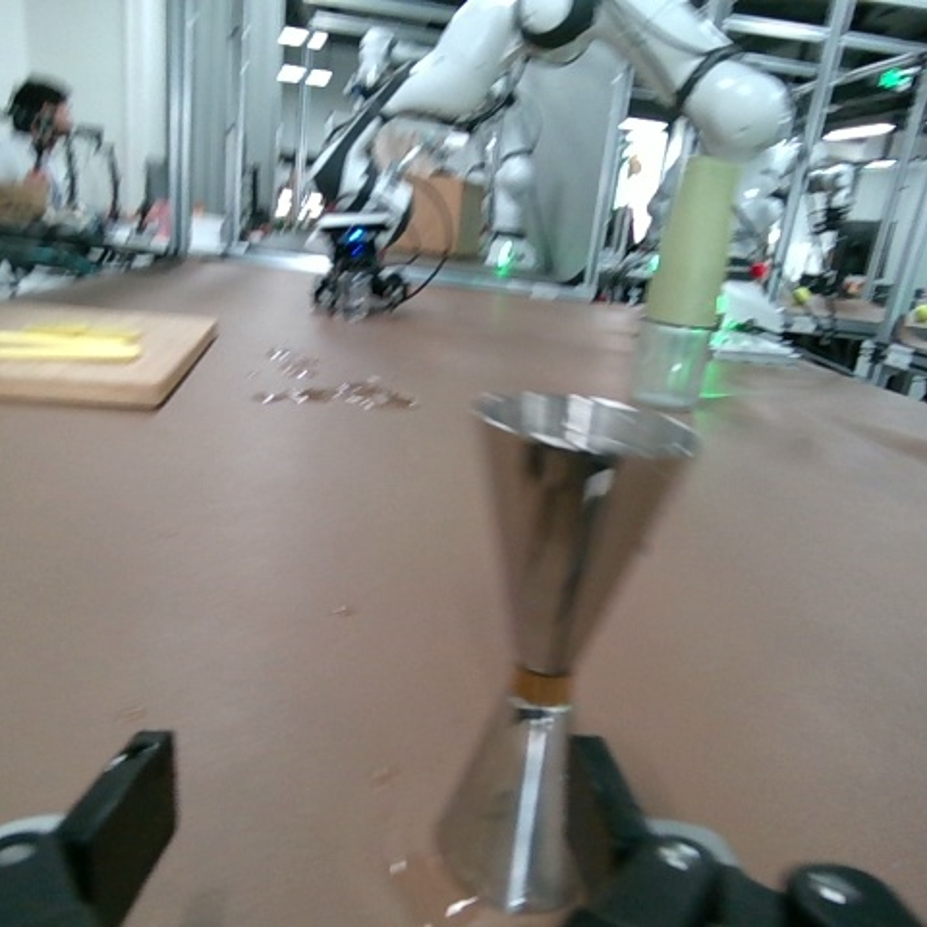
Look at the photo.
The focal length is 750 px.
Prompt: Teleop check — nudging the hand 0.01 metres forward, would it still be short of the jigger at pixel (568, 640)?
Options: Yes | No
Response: Yes

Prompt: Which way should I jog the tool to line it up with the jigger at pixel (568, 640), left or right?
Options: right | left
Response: right

